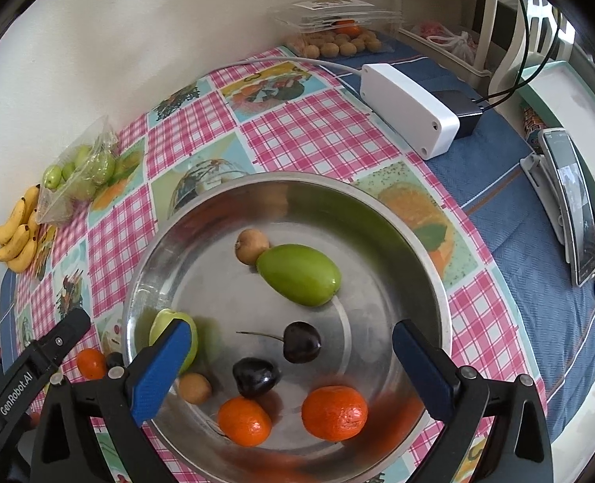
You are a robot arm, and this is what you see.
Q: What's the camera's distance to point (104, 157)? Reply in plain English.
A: It's 240 mm away.
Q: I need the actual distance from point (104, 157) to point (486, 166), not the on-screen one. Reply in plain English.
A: They're about 464 mm apart.
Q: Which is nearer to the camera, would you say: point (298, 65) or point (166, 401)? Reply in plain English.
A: Going with point (166, 401).
